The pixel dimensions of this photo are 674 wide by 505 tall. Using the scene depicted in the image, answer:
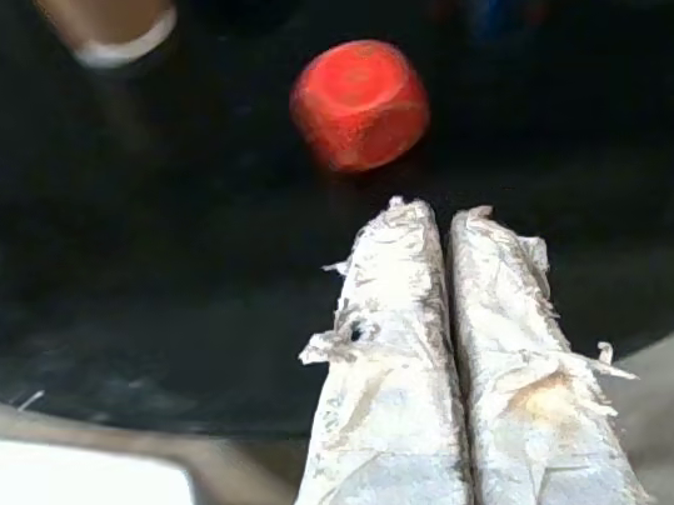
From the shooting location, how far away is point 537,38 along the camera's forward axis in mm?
478

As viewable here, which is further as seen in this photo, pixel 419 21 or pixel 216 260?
pixel 419 21

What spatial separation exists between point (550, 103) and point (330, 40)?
13.9cm

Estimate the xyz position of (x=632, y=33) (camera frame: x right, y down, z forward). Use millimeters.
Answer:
(174, -129, 470)

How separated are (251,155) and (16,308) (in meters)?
0.150

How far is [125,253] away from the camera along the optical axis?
43.7cm

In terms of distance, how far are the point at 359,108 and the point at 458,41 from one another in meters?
0.114

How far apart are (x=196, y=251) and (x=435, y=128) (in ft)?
0.490

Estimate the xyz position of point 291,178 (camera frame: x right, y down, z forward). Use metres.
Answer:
(-0.025, -0.041, 0.449)

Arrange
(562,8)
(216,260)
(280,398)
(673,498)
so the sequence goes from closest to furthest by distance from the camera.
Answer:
(280,398)
(216,260)
(562,8)
(673,498)

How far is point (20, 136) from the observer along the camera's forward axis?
0.488 metres

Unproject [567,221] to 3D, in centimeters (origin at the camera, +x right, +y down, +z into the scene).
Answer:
(11.9, -1.6, 41.4)

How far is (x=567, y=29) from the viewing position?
478 millimetres

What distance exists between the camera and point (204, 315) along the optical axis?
1.347ft

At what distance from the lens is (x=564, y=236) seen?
1.340 ft

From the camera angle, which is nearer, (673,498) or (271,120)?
(271,120)

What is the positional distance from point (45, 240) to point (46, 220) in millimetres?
13

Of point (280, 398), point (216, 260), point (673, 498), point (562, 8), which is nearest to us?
point (280, 398)

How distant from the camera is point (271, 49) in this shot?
1.635 feet

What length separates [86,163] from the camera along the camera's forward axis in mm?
472

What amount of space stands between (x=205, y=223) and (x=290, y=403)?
0.384 feet

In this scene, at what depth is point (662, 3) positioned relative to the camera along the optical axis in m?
0.479

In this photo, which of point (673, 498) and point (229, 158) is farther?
point (673, 498)
